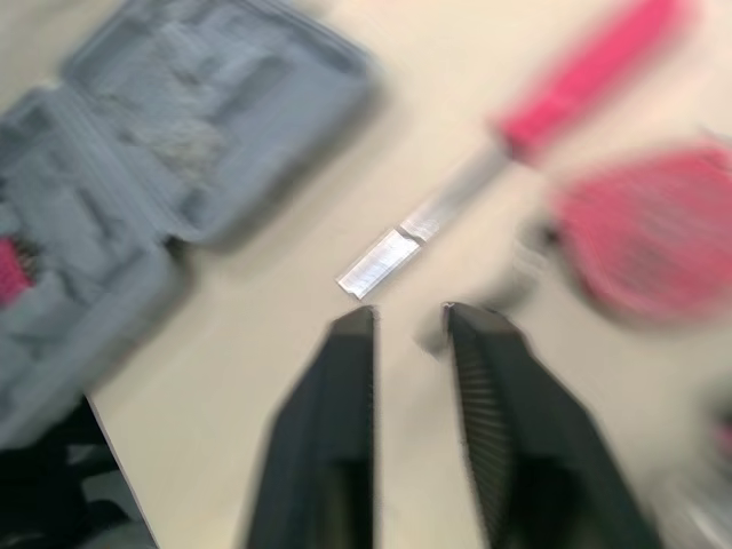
The distance from the camera to the surface at <438, 121> is 20.9 centimetres.
The distance from the camera to the surface at <669, 501> is 12.8 centimetres.
The distance from the camera to the surface at <711, 498> is 12.2 centimetres.
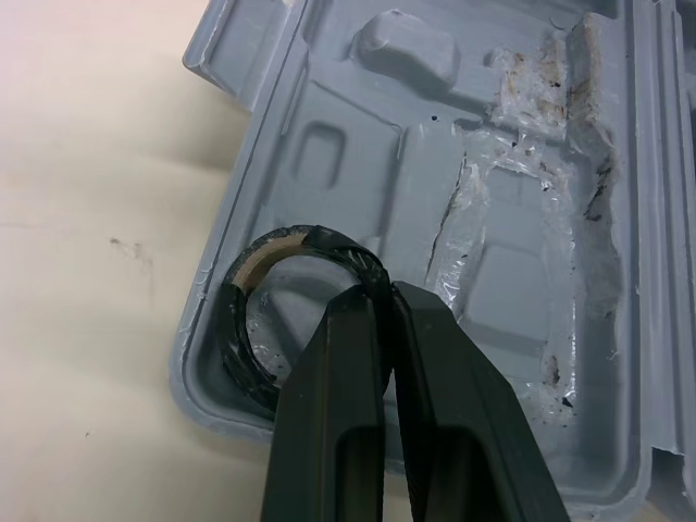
The distance from the camera to the surface at <586, 239> is 13.1 centimetres.
The distance from the camera to the surface at <510, 323> is 11.9 centimetres.
The distance from the camera to the surface at <561, 392> is 11.5 centimetres.
